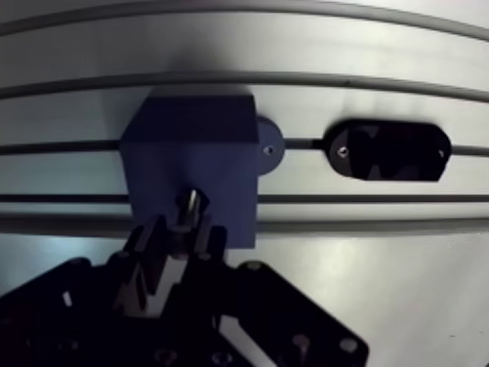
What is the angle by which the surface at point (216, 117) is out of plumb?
around 3 deg
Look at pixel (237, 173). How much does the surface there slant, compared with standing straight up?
around 89 deg
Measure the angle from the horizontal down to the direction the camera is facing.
around 59 deg
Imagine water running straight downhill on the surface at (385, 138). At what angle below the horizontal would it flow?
around 56 deg
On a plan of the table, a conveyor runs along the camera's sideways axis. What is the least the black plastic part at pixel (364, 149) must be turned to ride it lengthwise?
around 13 deg
